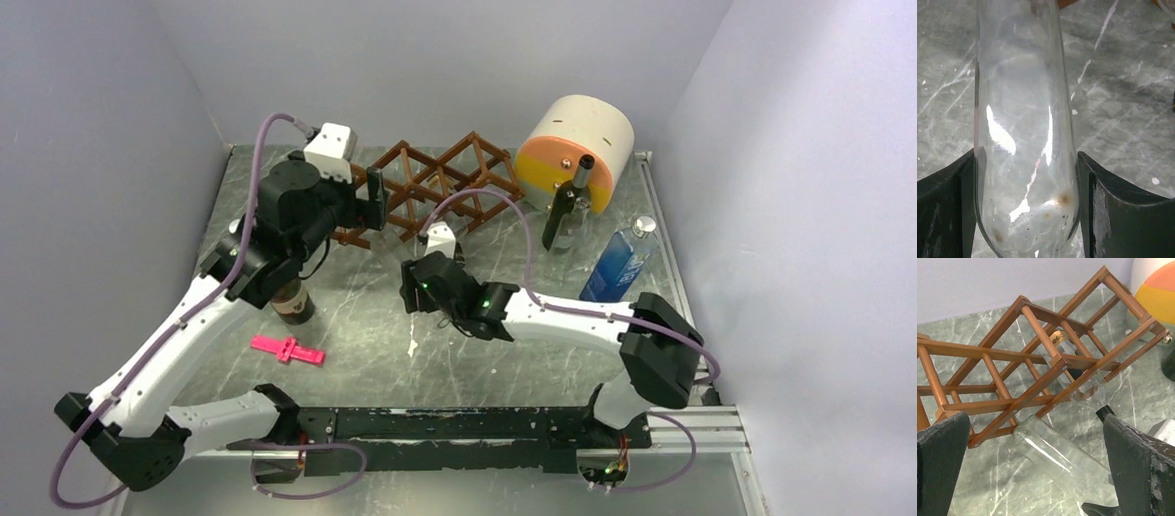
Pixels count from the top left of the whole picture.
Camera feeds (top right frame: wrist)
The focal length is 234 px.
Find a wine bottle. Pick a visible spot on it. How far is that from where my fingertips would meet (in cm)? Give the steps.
Where the fingertips would meet: pixel (1030, 157), depth ≈ 14.9 cm
Wine bottle: pixel (1022, 108), depth ≈ 12.3 cm
Ahead = object depth − fingertip depth = 12.3 − 14.9 = -2.6 cm
Right of the fingertips ≈ -0.3 cm
Down from the fingertips ≈ -2.9 cm
Distance = √(ahead² + right² + down²) = √((-2.6)² + (-0.3)² + (-2.9)²) = 3.9 cm
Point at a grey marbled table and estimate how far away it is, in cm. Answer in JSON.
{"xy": [1130, 123], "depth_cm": 25.2}
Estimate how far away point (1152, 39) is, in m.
0.256
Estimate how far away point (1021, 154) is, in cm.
11.8
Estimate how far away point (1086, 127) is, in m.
0.262
